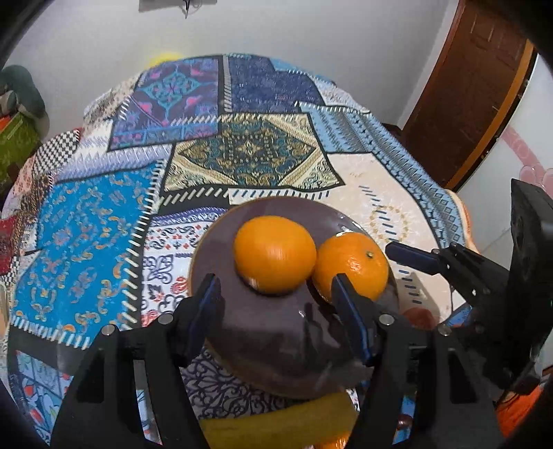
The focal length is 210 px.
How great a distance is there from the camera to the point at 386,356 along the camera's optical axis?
0.175ft

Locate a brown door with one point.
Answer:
(466, 86)

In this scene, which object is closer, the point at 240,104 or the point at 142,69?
the point at 240,104

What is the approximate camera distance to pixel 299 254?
5.86 inches

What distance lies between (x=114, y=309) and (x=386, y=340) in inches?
7.59

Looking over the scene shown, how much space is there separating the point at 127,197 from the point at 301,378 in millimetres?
277

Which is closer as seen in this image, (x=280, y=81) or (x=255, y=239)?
(x=255, y=239)

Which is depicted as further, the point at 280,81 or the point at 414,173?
the point at 280,81

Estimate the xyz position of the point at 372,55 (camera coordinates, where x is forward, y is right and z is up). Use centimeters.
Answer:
(111.0, 71.7, 126.9)

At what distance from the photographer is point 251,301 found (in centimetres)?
16.5

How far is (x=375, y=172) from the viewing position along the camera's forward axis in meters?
0.304

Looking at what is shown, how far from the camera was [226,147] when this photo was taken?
0.298 meters

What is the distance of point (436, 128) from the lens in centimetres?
140.0

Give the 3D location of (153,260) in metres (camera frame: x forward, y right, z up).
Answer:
(0.165, -0.110, -0.033)

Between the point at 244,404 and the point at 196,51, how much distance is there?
4.460 feet

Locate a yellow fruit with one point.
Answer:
(276, 417)

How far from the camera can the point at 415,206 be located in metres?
0.250

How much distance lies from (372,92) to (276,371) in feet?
6.498

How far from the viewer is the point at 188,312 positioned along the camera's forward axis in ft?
0.257

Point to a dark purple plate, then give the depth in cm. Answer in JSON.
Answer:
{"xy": [262, 331], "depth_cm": 15.0}
